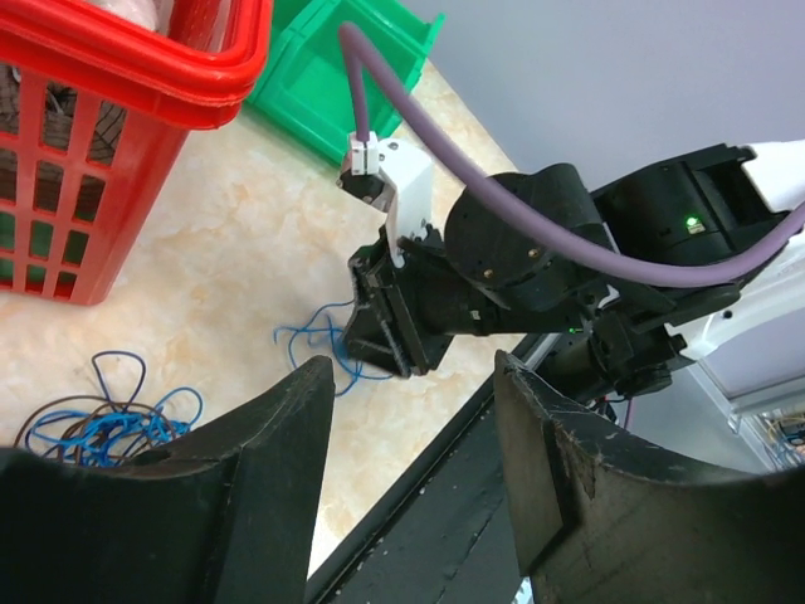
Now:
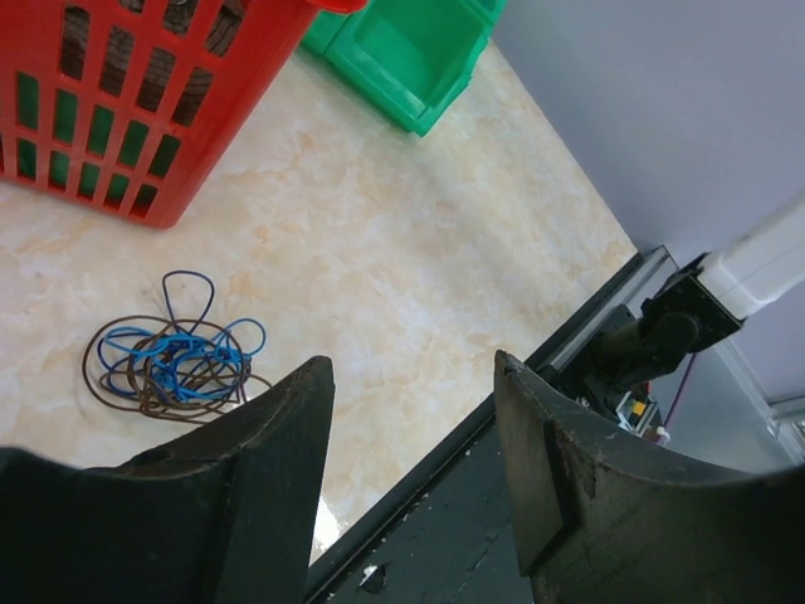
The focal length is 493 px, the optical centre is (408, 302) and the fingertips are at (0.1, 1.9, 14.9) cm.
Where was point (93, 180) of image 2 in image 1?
[10, 270]
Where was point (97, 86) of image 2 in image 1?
out of view
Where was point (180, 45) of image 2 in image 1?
[64, 158]
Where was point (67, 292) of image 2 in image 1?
out of view
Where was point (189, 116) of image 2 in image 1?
[90, 212]
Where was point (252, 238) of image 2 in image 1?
[188, 300]
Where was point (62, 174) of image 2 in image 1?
out of view
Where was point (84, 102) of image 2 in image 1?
out of view
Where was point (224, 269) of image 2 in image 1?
[160, 337]
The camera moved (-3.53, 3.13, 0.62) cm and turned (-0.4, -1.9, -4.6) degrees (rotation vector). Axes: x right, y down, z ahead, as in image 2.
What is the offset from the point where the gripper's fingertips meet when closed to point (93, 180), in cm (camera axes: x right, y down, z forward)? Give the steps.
In image 1: (10, 270)
Lens distortion: small
Without the rotation = (10, 270) rotated by (0.4, 1.9, 4.6) degrees = (40, 237)
Disparity in y = 237 - 180 = 57 px
Pixels from centre = 237 - 302 = -65 px
Depth = (focal length × move down - pixels from centre × move ahead) / disparity = (493 × 3.13 - (-65) × 0.62) / 57 = (1543.09 - (-40.3)) / 57 = 1583.39 / 57 = 27.8 cm
Right of the camera ≈ -18.1 cm
Down from the camera ≈ -7.0 cm
From the fingertips = (right, down, depth) - fingertips = (-18.1, -7.0, 27.8) - (0.1, 1.9, 14.9) = (-18.2, -8.9, 12.9) cm
Between the fingers? no
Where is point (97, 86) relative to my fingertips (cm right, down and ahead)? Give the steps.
In image 1: out of view, so can't triangulate
Estimated depth ≈ 21.0 cm
Right of the camera ≈ -13.5 cm
Down from the camera ≈ -9.4 cm
From the fingertips = (right, down, depth) - fingertips = (-13.5, -9.4, 21.0) - (0.1, 1.9, 14.9) = (-13.6, -11.3, 6.1) cm
Between the fingers? no
